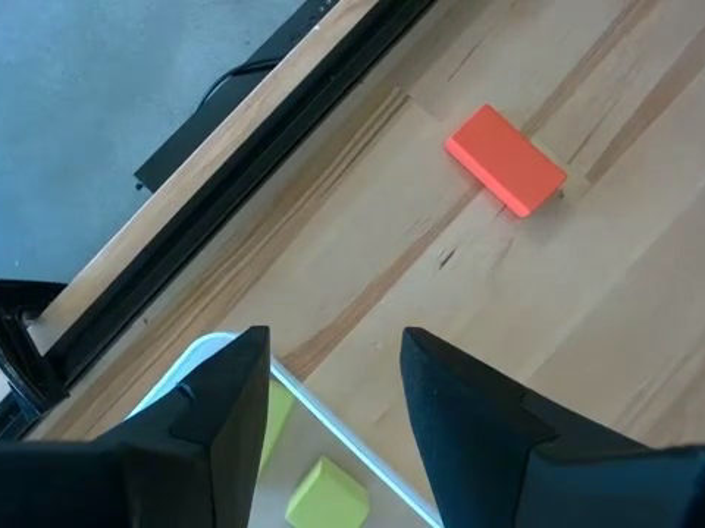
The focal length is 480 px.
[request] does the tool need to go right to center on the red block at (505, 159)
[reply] yes
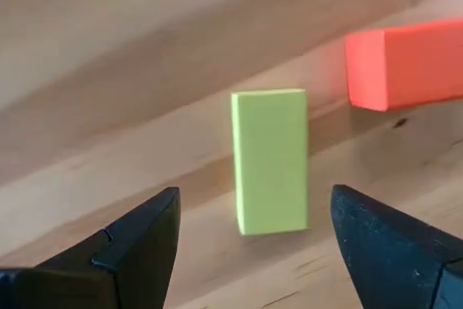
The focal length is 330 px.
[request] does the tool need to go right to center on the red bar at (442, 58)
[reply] yes
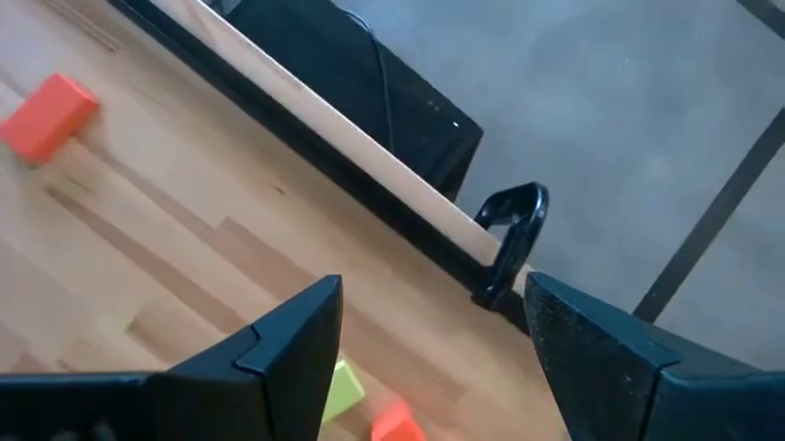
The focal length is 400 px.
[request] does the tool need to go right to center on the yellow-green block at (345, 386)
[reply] no
